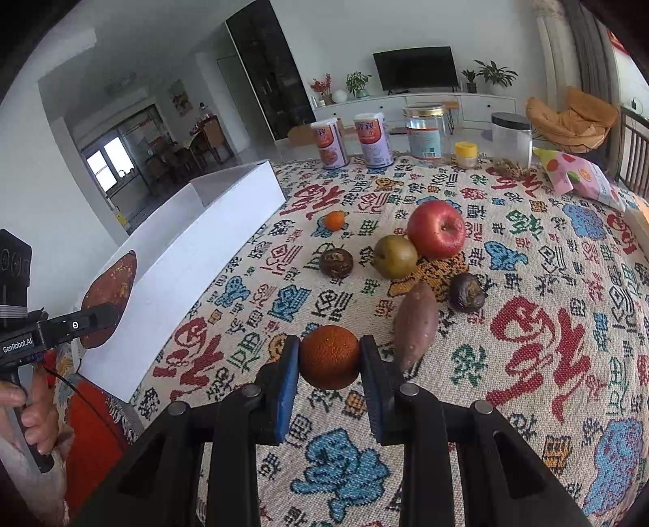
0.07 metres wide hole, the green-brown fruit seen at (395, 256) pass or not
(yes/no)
yes
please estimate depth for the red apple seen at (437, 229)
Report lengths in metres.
0.238
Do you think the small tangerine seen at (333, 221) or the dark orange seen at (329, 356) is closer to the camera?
dark orange
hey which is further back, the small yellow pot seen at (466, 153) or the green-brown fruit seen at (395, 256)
small yellow pot
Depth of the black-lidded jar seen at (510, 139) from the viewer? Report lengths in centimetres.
30.4
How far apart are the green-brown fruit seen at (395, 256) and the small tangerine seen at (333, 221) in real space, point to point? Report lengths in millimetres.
142
